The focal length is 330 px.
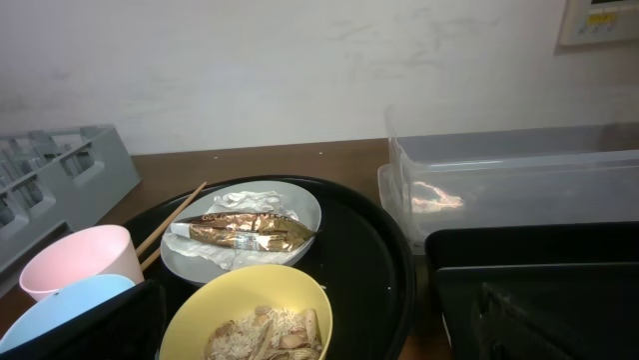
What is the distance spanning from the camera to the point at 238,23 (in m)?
0.53

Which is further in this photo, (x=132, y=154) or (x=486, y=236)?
(x=132, y=154)

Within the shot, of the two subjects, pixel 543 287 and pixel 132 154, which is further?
pixel 132 154

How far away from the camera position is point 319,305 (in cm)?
25.2

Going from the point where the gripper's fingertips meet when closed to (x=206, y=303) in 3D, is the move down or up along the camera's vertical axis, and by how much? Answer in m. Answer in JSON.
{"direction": "down", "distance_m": 0.066}

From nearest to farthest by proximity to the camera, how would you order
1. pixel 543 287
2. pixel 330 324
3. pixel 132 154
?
pixel 330 324 → pixel 543 287 → pixel 132 154

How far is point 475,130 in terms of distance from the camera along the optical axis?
588 millimetres

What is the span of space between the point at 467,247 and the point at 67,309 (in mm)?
324

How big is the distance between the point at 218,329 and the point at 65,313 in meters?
0.11

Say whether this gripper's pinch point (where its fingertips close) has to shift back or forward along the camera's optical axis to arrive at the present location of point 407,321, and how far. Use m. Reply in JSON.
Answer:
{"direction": "forward", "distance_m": 0.154}

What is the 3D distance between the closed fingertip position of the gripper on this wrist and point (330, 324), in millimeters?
143

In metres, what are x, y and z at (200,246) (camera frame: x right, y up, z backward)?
(-0.134, -0.077, -0.372)

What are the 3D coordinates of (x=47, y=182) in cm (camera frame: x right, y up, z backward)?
(-33.0, -0.4, -39.3)

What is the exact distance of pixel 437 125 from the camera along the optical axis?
1.936 feet

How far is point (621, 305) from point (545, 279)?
0.168 ft

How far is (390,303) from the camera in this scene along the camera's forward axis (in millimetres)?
286

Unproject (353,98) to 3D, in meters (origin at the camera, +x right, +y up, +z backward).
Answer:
(0.066, 0.144, -0.579)

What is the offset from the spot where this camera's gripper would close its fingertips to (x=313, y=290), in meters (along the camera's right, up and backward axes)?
(-0.003, -0.053, -0.162)

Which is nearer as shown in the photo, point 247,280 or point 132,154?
point 247,280

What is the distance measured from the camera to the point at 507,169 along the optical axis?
10.98 inches

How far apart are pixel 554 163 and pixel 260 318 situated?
28.3cm

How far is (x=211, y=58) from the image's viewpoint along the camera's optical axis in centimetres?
56.5

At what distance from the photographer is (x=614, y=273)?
0.29 metres

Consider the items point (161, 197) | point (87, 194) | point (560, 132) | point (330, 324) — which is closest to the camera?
point (330, 324)

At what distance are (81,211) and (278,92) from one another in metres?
0.35

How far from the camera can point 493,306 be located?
0.08 meters
